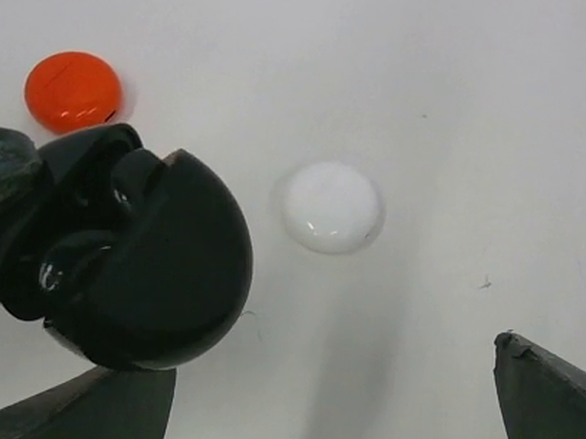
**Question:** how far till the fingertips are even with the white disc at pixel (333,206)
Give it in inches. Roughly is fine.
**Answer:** 5 inches along the approach axis.

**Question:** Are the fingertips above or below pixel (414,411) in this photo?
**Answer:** In the photo, the fingertips are above pixel (414,411).

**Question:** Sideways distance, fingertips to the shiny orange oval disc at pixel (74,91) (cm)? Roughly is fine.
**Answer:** 14 centimeters to the left, more or less.

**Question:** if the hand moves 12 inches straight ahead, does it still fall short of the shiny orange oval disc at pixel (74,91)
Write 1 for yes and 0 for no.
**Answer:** 0

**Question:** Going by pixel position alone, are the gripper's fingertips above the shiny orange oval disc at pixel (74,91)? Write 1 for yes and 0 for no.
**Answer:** 0.

